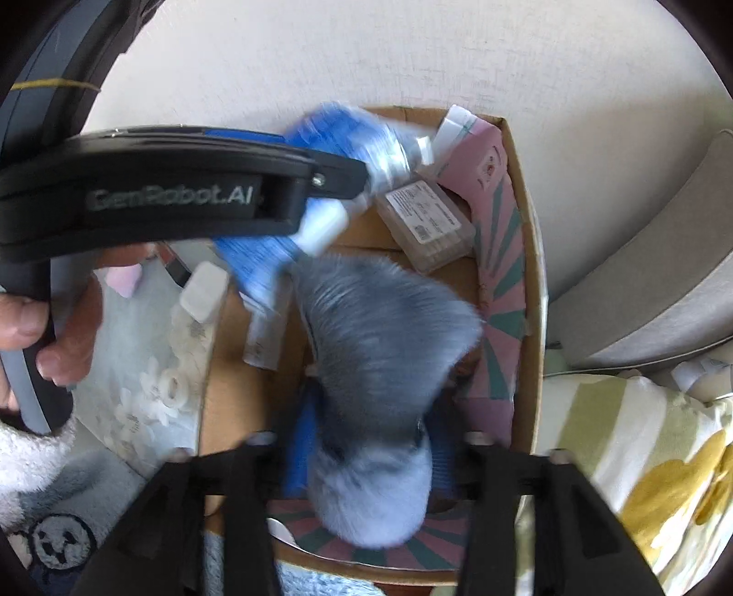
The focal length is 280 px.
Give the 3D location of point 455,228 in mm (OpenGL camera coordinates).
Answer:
(75, 74, -235)

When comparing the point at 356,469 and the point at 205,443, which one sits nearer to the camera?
the point at 356,469

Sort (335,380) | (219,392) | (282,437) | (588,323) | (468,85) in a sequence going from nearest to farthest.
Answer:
(282,437) → (335,380) → (219,392) → (468,85) → (588,323)

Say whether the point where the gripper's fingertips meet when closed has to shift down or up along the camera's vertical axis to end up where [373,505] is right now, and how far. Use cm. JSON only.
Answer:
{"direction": "down", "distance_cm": 3.4}

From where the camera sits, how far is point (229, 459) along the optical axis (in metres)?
0.071

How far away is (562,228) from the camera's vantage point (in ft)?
1.021

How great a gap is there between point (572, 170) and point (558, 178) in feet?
0.071

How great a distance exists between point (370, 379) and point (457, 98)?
0.254m

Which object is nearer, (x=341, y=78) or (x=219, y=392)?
(x=219, y=392)

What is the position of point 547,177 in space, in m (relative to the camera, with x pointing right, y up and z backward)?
(0.201, 0.152, -0.247)

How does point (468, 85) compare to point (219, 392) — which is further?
point (468, 85)

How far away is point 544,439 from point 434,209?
0.389 meters

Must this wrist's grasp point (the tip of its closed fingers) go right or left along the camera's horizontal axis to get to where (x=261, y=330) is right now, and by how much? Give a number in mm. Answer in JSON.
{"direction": "left", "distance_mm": 72}

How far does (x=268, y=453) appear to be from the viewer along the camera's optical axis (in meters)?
0.075

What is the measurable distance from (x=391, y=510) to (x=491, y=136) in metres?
0.270

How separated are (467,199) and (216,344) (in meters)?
0.248

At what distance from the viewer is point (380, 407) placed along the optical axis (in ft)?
0.322

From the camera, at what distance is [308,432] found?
8.9 centimetres

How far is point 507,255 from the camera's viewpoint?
177 mm

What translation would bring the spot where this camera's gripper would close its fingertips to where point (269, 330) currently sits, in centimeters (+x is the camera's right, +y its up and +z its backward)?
(-6.9, 2.4, -5.2)

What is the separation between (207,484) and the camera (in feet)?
0.213

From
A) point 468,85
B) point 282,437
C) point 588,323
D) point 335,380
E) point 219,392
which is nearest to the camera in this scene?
point 282,437

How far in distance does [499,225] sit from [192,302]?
31.9cm

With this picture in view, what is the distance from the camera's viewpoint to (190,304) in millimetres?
278

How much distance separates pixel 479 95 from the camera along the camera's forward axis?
188 millimetres

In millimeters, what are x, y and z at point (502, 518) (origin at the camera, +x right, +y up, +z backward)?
(31, -48, -47)

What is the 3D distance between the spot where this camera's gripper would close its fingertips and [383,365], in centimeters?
3.4
